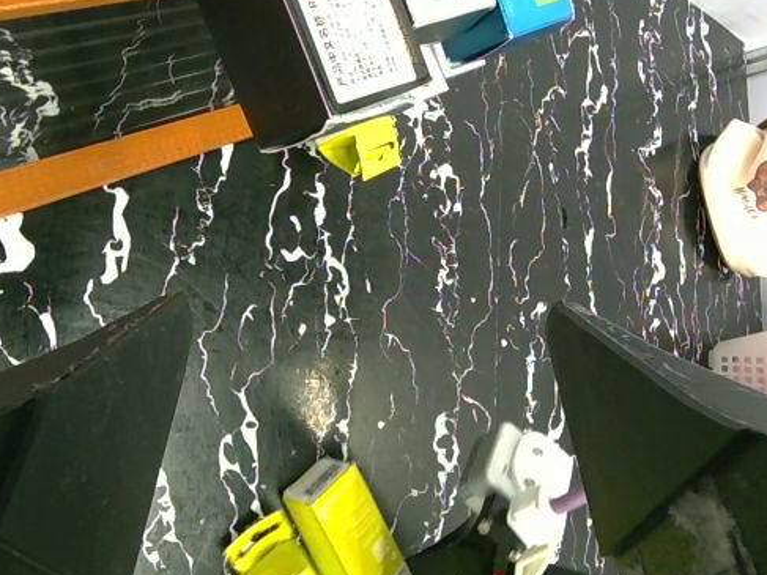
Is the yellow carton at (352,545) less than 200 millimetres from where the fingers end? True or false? false
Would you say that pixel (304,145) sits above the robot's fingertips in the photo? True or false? true
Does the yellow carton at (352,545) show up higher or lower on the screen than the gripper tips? lower
